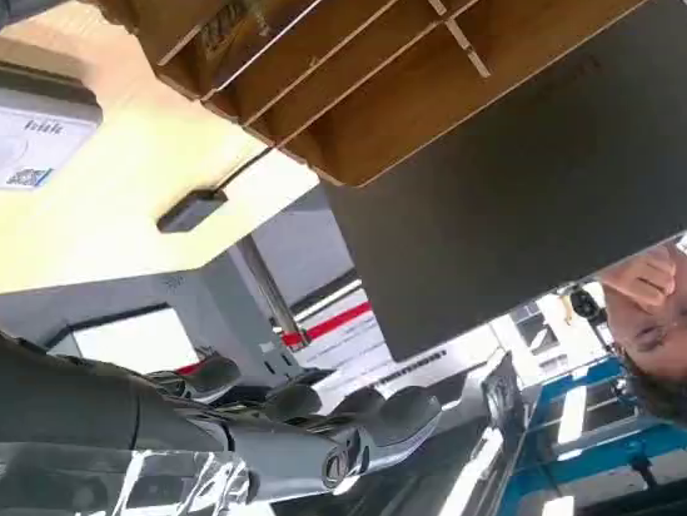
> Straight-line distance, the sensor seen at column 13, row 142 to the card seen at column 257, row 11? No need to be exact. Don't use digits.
nineteen centimetres
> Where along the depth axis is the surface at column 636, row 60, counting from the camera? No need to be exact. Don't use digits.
thirty-five centimetres
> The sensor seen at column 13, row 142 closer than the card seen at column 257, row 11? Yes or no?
no
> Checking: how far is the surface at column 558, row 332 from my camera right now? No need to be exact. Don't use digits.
five hundred sixty-five centimetres
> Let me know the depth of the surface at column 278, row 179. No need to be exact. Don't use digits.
sixty-seven centimetres
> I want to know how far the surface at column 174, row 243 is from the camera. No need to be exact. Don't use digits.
sixty-nine centimetres
